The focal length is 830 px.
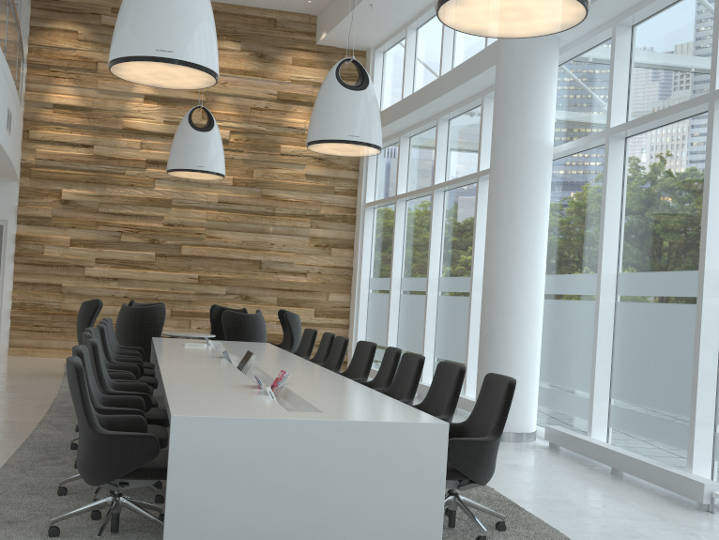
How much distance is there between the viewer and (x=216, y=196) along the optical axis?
1541 cm

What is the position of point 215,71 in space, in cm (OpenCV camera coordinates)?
(-115, -158, 665)

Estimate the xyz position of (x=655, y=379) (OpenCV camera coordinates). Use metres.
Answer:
(2.62, 0.97, 7.42)

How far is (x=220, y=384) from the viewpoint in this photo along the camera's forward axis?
18.7ft

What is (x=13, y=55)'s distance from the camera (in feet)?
39.6

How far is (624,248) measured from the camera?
8.09 metres

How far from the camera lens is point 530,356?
8.76 metres

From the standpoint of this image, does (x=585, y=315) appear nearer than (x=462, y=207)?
Yes

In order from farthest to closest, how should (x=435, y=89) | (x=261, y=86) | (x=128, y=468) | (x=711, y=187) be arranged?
(x=261, y=86)
(x=435, y=89)
(x=711, y=187)
(x=128, y=468)

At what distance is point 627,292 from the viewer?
7.98 m

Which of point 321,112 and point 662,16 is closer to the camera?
point 662,16

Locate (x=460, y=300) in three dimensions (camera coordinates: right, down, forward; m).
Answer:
(1.44, 0.43, 11.94)

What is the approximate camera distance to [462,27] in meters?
5.17

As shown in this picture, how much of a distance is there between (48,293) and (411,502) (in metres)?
11.8

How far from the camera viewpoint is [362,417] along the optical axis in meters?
4.56

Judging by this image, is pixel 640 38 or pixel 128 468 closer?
pixel 128 468

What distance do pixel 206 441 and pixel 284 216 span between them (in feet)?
38.2

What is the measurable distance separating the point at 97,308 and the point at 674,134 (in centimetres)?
805

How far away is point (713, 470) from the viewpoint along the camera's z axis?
21.5 ft

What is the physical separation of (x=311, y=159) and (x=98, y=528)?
38.7 feet

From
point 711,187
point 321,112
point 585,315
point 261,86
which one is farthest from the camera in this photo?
point 261,86

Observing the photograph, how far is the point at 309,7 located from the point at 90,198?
17.4 feet

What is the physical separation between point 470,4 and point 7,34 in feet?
27.9
